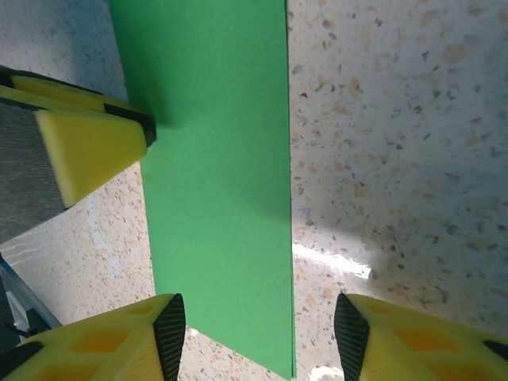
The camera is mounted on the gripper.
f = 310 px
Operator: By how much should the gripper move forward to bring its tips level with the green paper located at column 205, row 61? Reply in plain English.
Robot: The green paper: 0.063 metres.
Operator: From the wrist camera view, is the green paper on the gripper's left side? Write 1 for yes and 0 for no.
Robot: 1
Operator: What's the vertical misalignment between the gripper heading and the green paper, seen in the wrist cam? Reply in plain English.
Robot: Move 0.065 metres up.
